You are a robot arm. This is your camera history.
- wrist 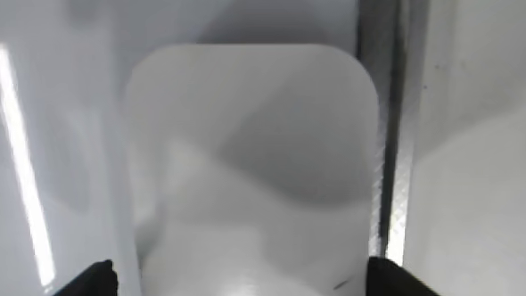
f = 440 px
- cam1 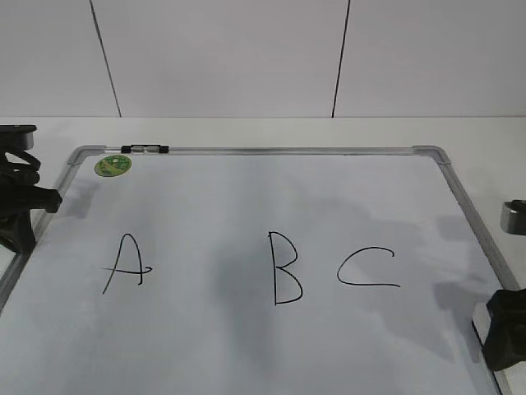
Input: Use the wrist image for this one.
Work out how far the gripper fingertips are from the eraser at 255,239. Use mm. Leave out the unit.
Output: 15
